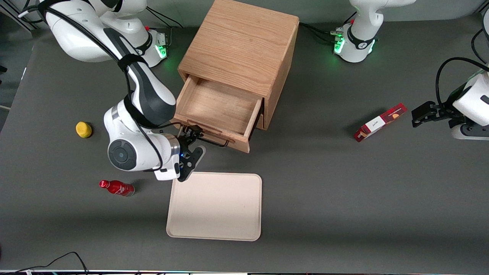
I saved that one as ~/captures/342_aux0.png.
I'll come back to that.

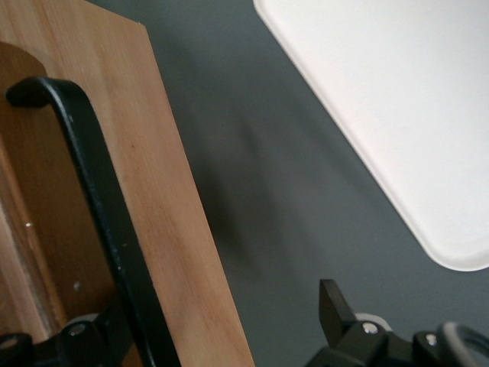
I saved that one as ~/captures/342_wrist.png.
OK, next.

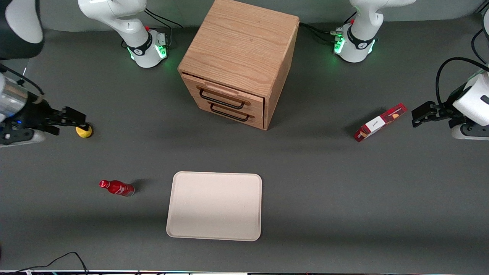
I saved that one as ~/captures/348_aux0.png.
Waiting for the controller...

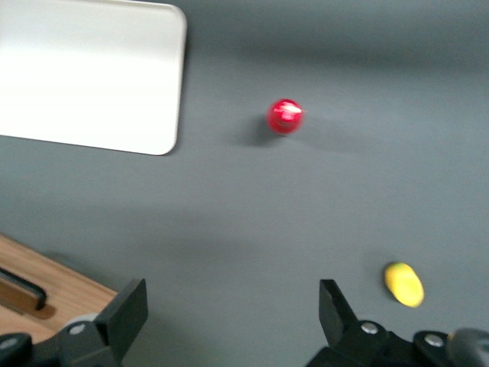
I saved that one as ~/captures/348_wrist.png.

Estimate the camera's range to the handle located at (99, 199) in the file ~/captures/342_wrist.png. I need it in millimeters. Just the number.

107

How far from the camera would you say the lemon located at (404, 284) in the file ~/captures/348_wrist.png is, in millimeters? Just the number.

539

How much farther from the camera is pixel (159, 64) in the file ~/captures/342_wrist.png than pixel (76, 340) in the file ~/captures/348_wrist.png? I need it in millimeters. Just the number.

323

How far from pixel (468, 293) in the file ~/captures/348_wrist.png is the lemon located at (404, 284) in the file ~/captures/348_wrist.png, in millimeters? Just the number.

155

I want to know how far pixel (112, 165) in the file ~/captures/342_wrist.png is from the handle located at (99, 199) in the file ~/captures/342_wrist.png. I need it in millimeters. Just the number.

16

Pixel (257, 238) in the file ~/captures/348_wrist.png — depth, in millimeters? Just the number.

584

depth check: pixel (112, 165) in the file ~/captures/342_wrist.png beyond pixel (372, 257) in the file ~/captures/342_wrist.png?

no

